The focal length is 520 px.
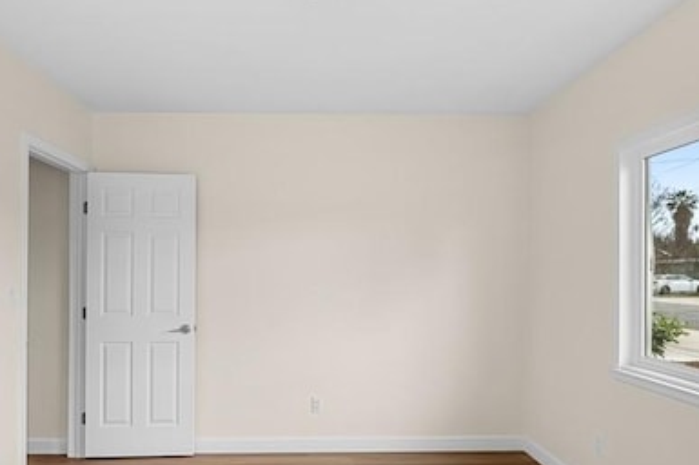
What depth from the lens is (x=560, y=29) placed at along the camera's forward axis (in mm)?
2758

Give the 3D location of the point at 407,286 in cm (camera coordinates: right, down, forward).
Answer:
(44, 42, 401)

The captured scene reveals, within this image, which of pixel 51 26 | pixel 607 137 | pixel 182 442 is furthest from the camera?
pixel 182 442

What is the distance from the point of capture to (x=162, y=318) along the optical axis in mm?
3727

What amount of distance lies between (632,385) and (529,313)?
1332 mm

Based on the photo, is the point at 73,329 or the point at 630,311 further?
the point at 73,329

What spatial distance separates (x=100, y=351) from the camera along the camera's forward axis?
12.0 feet

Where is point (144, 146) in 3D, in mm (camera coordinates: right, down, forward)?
(-1563, -643, 3936)

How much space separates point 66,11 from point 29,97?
835 millimetres

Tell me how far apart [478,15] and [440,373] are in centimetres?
252

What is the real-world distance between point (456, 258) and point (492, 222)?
15.7 inches

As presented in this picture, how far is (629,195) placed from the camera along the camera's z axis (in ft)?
9.85

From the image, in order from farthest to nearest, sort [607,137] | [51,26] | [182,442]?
1. [182,442]
2. [607,137]
3. [51,26]

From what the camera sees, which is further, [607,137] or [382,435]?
[382,435]

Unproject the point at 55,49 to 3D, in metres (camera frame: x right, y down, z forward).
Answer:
(-1.61, -0.98, 2.84)

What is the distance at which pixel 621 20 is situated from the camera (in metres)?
2.67

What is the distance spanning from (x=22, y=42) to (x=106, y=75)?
1.70 feet

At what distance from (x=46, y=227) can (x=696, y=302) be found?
165 inches

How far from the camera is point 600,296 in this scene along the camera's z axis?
10.3ft

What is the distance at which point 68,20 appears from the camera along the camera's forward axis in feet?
8.30

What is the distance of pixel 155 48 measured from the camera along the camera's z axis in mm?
2835

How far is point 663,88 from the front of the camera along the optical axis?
2.64 metres

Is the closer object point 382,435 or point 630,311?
point 630,311
